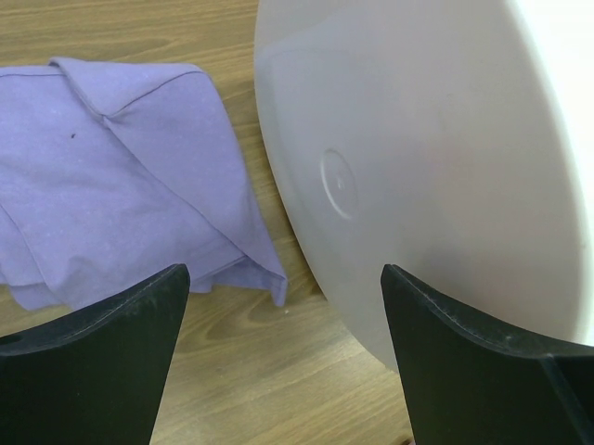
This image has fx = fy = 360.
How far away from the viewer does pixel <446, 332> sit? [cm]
about 8.6 centimetres
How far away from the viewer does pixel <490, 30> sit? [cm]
about 9.0 centimetres
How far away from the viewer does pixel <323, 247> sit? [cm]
about 24.2 centimetres
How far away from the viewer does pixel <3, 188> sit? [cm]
about 22.9 centimetres
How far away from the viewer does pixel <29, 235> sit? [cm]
about 23.2 centimetres
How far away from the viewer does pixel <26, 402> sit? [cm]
about 6.2 centimetres
